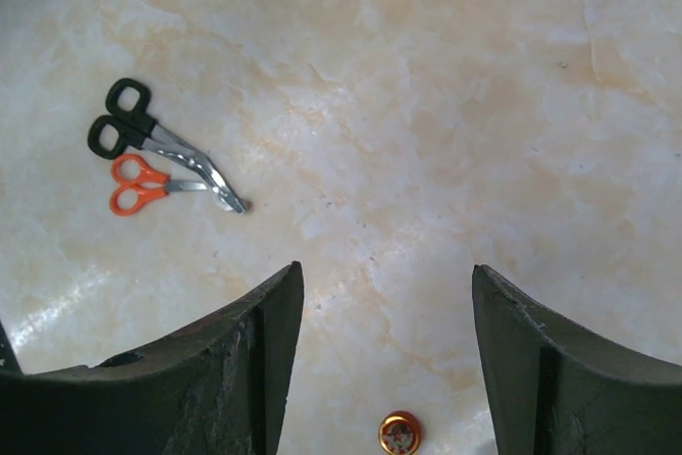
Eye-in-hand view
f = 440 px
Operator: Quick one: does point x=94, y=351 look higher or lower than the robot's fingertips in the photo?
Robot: lower
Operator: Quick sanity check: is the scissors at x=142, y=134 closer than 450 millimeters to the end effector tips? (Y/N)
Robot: Y
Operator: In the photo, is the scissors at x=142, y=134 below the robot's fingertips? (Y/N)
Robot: N
